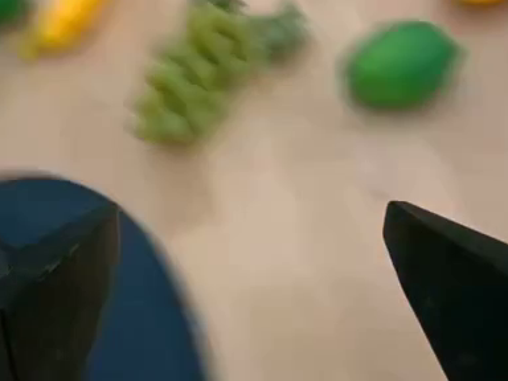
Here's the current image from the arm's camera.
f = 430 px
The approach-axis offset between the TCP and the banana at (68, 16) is 306 millimetres.
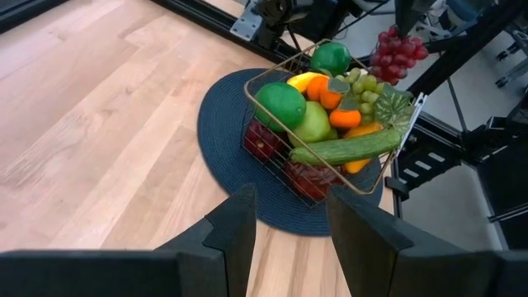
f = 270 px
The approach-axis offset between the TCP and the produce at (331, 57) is 407 millimetres.
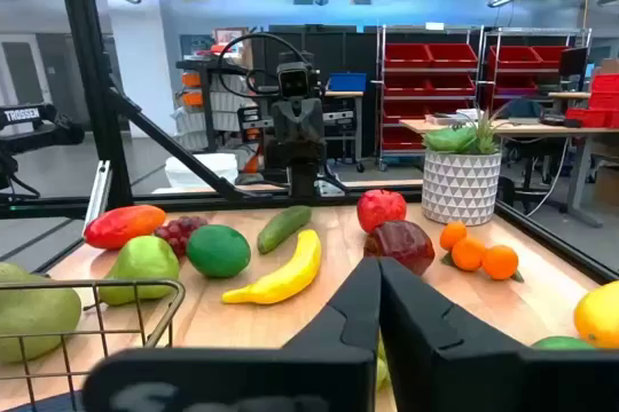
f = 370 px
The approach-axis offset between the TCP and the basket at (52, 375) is 130 millimetres.
